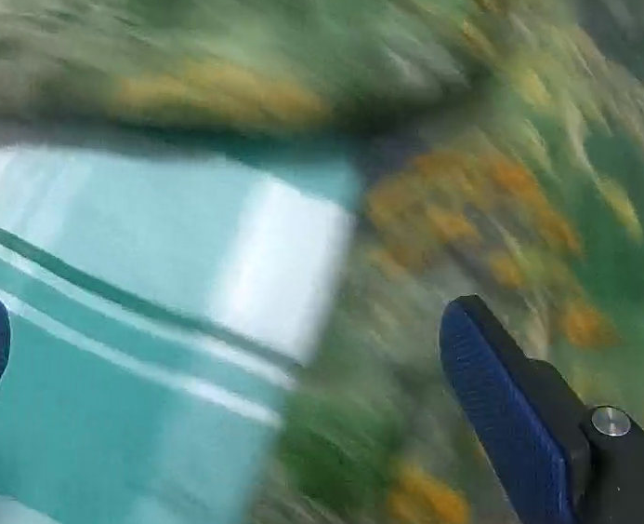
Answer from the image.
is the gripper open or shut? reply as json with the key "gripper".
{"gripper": "open"}
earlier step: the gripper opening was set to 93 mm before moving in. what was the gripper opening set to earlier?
the gripper opening was set to 93 mm.
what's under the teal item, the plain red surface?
it's not plain red, it's a multicoloured patterned surface
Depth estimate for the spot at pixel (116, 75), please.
Approximately 0.220 metres.
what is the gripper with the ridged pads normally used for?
it's normally used for grabbing and holding objects.
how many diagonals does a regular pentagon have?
a regular pentagon has five diagonals.
